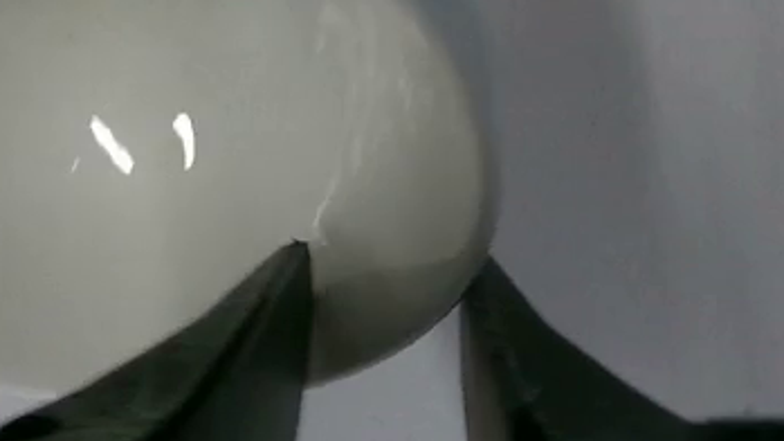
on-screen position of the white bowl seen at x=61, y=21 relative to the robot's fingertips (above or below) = above
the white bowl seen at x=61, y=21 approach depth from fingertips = 3 cm
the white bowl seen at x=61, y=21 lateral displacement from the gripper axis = 6 cm left
